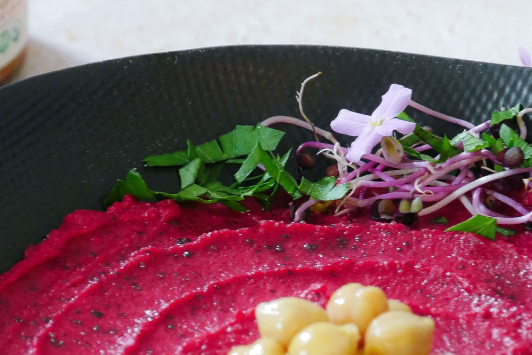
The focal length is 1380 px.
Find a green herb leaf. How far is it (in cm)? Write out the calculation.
Position in the image: (222, 149)
Opposite edges: (147, 165), (283, 132)
Size in the image = √((283 − 147)² + (165 − 132)²) = 140 px
Actual size ≈ 3.1 cm
Depth = focal length × actual size / size in the image = 1380 × 3.1 / 140 = 30.6 cm
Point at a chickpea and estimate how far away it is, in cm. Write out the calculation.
Position in the image: (286, 317)
Opposite edges: (258, 323), (324, 310)
Size in the image = √((324 − 258)² + (323 − 310)²) = 67 px
Actual size ≈ 1.2 cm
Depth = focal length × actual size / size in the image = 1380 × 1.2 / 67 = 24.7 cm
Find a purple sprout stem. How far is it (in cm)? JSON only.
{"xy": [477, 184], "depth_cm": 29.7}
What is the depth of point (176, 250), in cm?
28.0
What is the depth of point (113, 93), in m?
0.300
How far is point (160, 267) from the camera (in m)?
0.277
